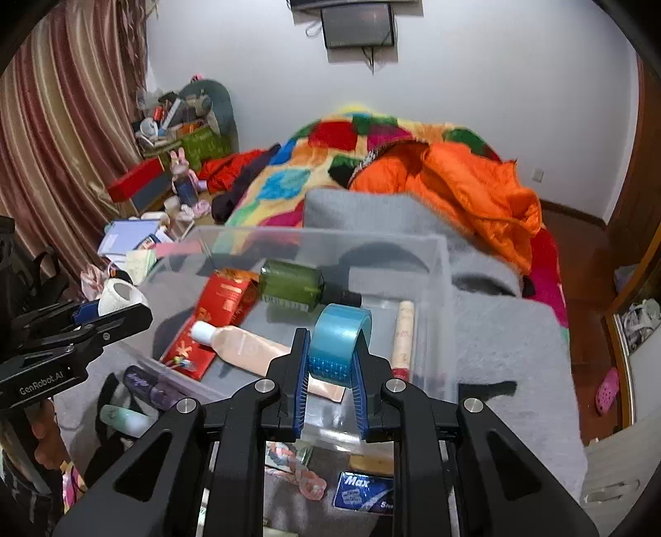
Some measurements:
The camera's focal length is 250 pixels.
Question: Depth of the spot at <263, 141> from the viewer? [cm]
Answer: 166.6cm

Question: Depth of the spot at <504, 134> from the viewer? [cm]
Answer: 114.3cm

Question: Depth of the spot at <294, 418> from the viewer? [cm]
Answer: 6.6cm

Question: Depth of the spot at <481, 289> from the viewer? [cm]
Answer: 31.4cm

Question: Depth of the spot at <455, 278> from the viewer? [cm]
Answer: 33.4cm

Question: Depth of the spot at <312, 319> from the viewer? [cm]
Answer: 23.7cm

